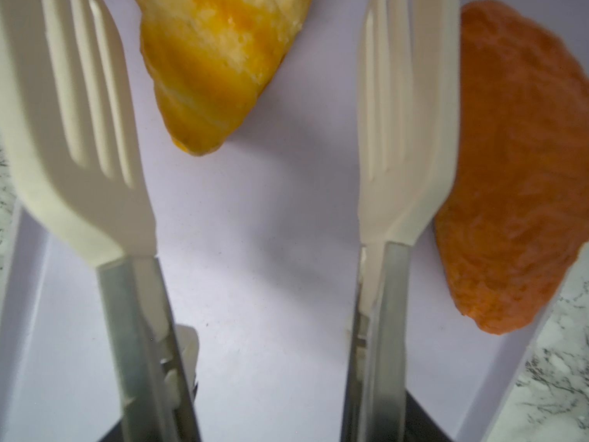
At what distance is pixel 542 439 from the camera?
0.634ft

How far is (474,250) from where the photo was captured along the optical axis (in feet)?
0.396

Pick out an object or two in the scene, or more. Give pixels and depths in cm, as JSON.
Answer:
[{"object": "glossy golden-yellow striped toy croissant", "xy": [214, 67], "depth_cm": 8.7}, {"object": "darker orange-brown triangular toy pastry", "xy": [533, 183], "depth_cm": 10.5}]

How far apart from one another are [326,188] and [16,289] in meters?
0.165

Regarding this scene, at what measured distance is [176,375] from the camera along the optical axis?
6.0 centimetres

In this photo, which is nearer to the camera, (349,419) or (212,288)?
(349,419)

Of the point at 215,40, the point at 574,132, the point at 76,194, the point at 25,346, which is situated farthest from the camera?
the point at 25,346

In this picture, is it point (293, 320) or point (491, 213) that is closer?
point (491, 213)

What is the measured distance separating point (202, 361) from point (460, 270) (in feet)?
0.459

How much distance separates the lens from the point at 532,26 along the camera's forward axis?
0.349 ft

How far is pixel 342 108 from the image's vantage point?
0.419 feet

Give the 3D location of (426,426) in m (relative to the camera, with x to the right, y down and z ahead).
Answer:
(0.030, 0.045, 0.064)

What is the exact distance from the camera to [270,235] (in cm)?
13.5

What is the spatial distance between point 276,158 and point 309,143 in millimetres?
18

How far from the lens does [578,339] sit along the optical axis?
0.182 metres

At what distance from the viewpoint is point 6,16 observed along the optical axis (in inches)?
1.69

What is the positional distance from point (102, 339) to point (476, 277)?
7.40 inches

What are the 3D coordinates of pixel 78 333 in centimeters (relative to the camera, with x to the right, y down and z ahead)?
(-11.4, 5.5, 13.1)
